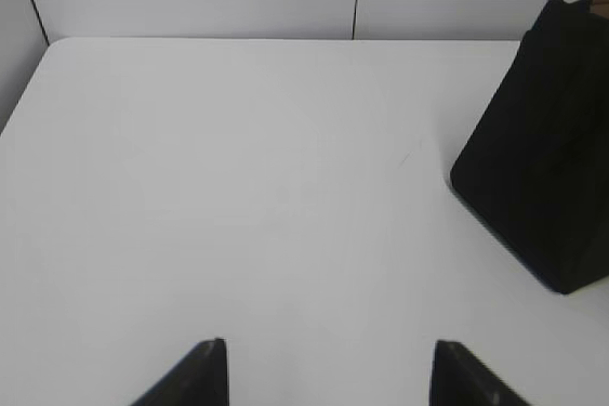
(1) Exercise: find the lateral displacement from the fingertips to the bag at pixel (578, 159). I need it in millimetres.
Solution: 179 mm right.
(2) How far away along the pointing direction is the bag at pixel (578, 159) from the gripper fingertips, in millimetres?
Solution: Roughly 273 mm.
